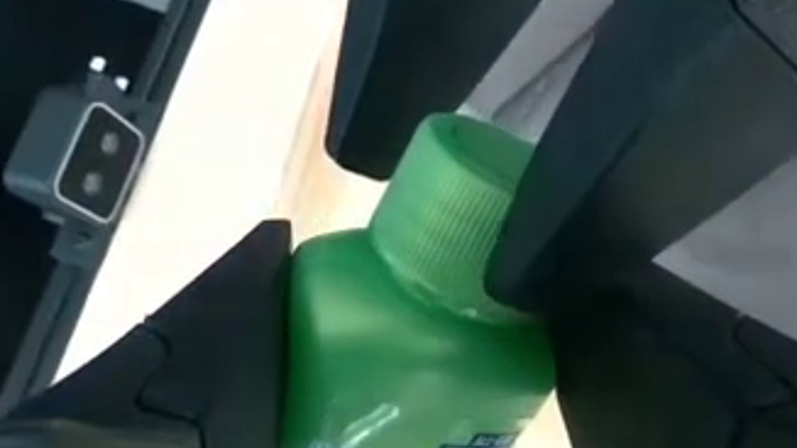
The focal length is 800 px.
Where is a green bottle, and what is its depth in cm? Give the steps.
Pixel: (421, 365)
Opposite edges: (290, 337), (550, 361)
Size in pixels = sqrt((550 - 290)^2 + (361 - 337)^2) = 261 px
True size: about 3.1 cm
Distance = focal length * true size / size in pixels = 800 * 3.1 / 261 = 9.5 cm
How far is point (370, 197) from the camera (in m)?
0.338
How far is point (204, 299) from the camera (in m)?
0.080
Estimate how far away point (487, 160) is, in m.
0.093
